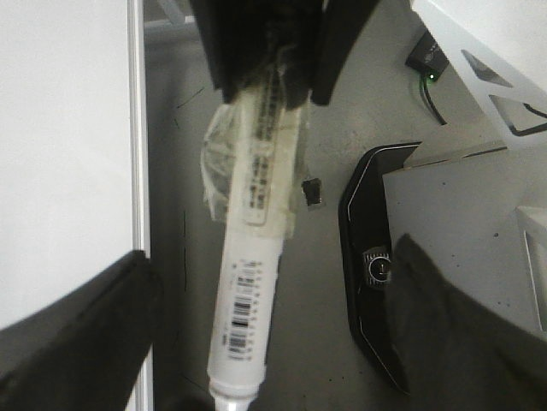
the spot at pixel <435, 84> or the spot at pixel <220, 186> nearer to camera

the spot at pixel <220, 186>

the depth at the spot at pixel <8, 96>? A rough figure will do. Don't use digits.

three hundred twenty-four millimetres

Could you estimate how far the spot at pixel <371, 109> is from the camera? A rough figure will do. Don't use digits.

one thousand seventy-nine millimetres

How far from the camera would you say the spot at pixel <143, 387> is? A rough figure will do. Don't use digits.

three hundred seventy-four millimetres

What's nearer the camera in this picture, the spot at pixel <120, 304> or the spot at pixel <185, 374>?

the spot at pixel <120, 304>

